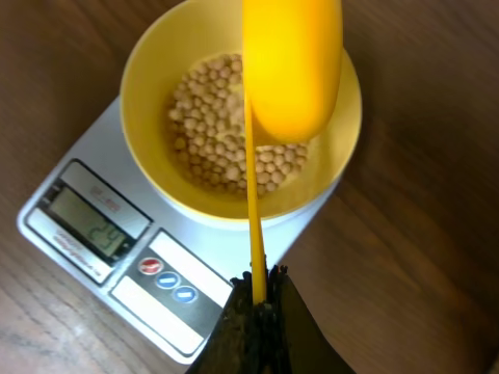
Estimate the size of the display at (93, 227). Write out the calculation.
Real span ≈ 5.2 cm
Edge pixels: (56, 196), (118, 247)
Span in the image = √((118 - 56)² + (247 - 196)²) = 80 px
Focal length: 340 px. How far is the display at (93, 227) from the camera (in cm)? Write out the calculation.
Depth = focal length × real span / span in the image = 340 × 5.2 / 80 = 22.1 cm
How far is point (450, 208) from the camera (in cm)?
25.5
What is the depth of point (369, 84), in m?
0.262
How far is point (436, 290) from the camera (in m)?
0.247
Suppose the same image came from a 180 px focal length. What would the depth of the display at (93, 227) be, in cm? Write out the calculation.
Depth = focal length × real span / span in the image = 180 × 5.2 / 80 = 11.7 cm
